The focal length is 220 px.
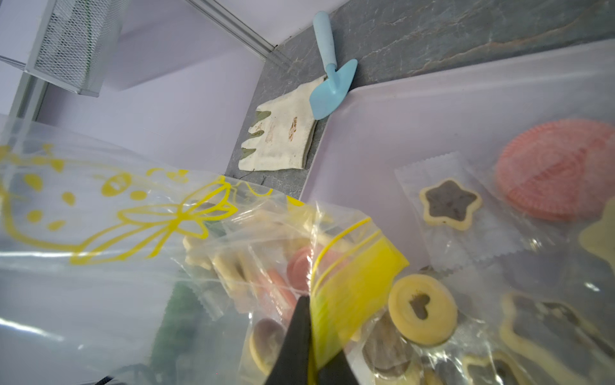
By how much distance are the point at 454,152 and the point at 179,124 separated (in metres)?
0.623

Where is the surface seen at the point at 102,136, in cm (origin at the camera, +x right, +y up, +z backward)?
(-47.9, 10.9, -49.9)

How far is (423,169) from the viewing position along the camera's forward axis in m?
0.155

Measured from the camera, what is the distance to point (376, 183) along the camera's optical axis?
0.184 metres

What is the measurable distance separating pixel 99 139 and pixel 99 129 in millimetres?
22

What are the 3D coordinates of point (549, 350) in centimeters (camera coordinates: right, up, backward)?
(9.7, -6.2, -8.7)

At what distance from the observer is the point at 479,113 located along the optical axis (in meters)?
0.136

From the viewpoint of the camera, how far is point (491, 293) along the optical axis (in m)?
0.108

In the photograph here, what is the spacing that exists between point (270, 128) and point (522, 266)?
36.3cm

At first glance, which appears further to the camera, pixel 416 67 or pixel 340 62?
pixel 340 62

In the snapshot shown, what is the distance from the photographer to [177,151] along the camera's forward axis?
57.6 cm

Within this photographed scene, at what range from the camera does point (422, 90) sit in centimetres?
17.2

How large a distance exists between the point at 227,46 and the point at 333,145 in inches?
20.42

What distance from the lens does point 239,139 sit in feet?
1.894

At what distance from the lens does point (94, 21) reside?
1.251 ft

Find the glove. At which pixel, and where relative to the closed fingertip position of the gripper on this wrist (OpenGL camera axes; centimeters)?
(282, 140), offset (-4.1, 12.1, -25.0)

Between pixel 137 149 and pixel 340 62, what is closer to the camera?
pixel 340 62

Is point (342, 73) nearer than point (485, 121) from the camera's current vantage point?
No
